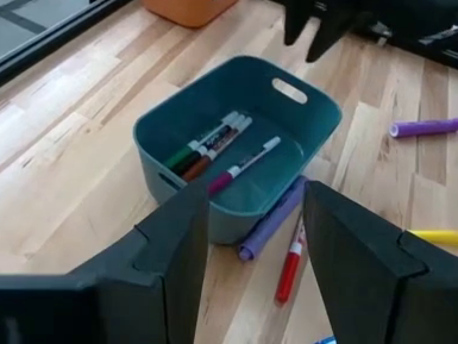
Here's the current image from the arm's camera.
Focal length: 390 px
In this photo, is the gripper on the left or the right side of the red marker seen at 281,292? left
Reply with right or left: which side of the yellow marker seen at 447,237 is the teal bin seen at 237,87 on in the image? left
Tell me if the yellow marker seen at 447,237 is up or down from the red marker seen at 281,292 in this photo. up
